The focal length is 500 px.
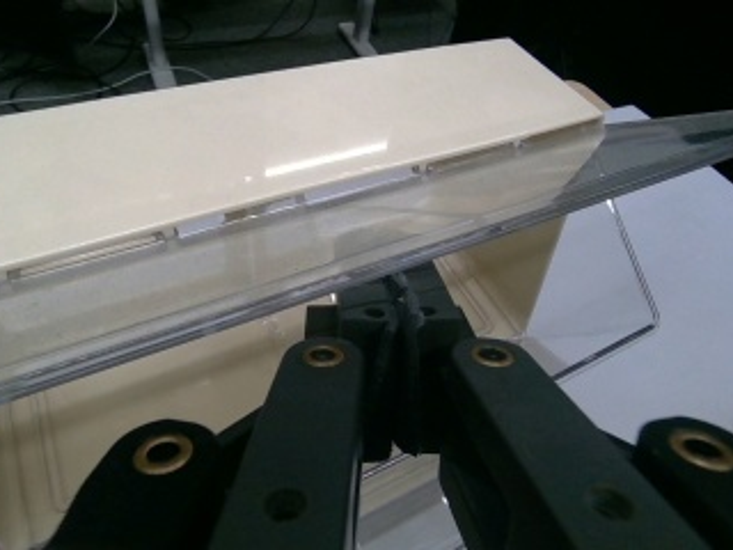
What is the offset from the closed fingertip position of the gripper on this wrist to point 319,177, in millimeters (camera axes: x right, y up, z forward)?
(-20, 39, 47)

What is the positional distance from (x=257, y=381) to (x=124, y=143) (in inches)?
5.19

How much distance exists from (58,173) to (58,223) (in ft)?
0.066

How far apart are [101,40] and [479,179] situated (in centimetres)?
190.9

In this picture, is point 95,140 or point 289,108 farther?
point 289,108

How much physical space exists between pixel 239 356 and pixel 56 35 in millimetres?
1753

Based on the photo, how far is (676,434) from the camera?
0.063m

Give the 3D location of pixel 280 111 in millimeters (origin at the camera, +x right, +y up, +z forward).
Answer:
(-31, 59, 177)

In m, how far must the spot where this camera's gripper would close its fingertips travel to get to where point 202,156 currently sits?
0.085

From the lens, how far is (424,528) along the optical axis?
1.103 ft

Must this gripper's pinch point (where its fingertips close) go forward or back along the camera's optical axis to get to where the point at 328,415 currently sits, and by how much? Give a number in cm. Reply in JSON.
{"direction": "back", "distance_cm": 5.1}

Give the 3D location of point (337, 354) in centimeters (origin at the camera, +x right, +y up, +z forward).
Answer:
(-0.4, -1.2, 7.7)

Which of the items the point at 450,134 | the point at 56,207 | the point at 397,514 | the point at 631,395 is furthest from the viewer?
the point at 631,395

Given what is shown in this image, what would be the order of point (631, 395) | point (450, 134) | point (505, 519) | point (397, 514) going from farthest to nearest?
point (631, 395) > point (397, 514) > point (450, 134) > point (505, 519)

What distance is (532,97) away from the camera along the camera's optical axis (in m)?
0.209

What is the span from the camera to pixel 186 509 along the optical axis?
51mm

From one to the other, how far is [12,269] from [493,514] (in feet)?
0.422

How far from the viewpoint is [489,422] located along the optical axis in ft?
0.207

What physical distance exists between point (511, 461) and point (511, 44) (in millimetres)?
224

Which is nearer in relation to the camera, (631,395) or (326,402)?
(326,402)

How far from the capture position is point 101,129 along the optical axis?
0.515ft

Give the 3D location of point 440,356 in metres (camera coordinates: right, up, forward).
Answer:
(0.013, -0.014, 0.086)

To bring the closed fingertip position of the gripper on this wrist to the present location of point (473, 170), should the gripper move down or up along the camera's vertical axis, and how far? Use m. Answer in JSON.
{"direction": "up", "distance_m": 0.045}

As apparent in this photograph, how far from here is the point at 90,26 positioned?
1.590 metres

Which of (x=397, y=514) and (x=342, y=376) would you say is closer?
(x=342, y=376)

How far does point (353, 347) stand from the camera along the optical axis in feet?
0.255

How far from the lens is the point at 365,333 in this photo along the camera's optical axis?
87mm
